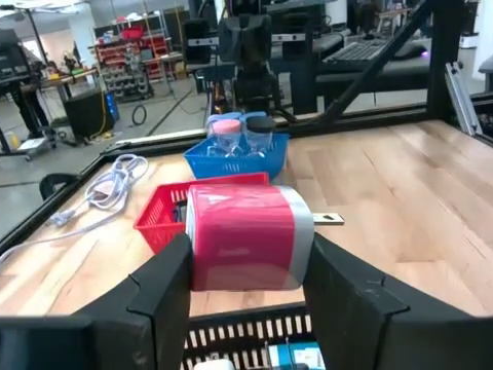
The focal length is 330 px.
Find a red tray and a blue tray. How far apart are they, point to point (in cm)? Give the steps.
Red tray: pixel (172, 194), depth: about 46.2 cm
Blue tray: pixel (209, 165), depth: about 54.3 cm
Difference across the image: about 6.7 cm
Depth difference = 54.3 - 46.2 = 8.1 cm
Straight-line distance = sqrt(difference across the image^2 + depth difference^2) = sqrt(6.7^2 + 8.1^2) = 10.5 cm
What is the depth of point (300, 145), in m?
0.67
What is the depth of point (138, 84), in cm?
508.6
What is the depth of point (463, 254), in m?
0.32
